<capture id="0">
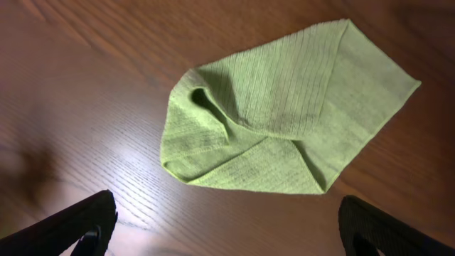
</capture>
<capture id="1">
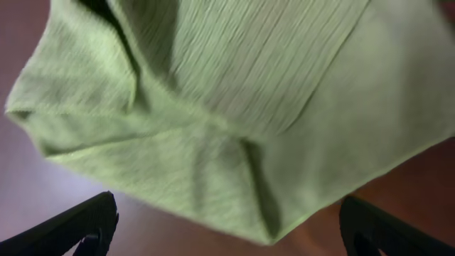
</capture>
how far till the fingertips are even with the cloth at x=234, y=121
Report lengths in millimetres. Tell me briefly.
90 mm along the approach axis.
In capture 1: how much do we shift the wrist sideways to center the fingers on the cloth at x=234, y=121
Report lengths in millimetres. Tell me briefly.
I'd say 7 mm right.
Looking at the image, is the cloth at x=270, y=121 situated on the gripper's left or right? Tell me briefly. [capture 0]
Should be right.
